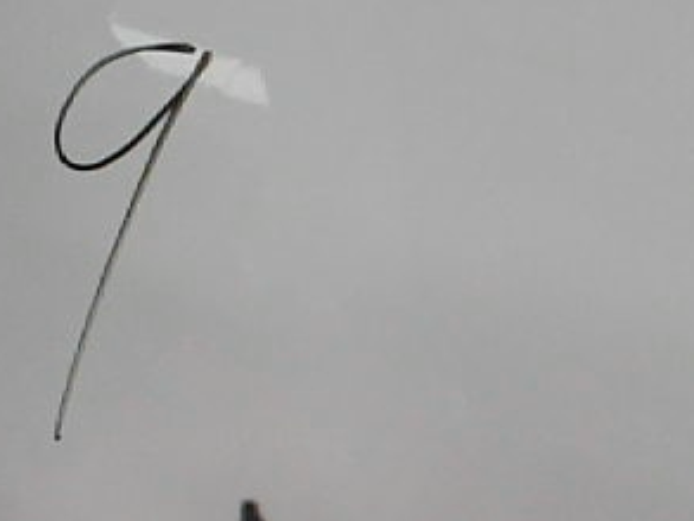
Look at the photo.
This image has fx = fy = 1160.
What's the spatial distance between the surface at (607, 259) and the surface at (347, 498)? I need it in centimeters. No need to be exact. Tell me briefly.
distance from the surface at (607, 259) to the surface at (347, 498) is roughly 11 cm
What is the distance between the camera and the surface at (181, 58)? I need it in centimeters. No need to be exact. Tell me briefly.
Relative to the camera, the surface at (181, 58) sits at a depth of 42 cm.
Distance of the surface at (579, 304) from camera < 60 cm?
yep
